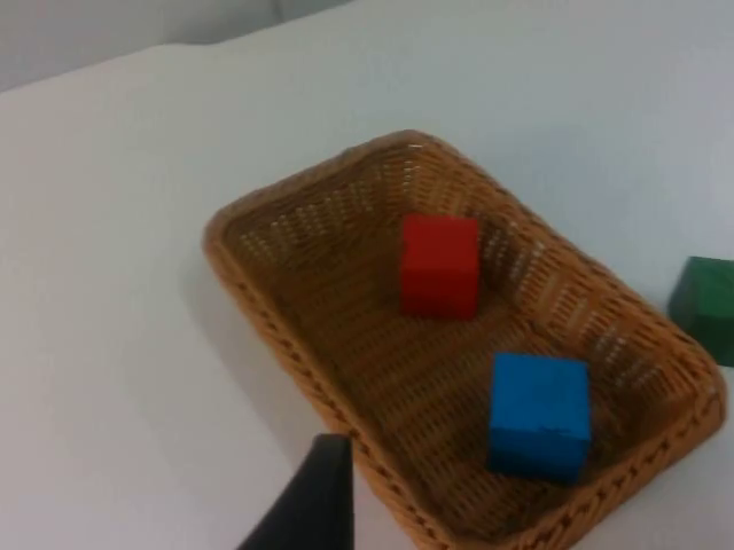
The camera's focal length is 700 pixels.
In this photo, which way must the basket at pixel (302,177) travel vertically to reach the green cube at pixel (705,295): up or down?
Down.
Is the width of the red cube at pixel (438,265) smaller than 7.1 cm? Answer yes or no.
Yes.
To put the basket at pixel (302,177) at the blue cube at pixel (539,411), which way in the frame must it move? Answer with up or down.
Down.
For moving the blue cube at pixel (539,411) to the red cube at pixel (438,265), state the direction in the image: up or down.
Up.
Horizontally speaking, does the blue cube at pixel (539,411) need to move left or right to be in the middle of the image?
Left.
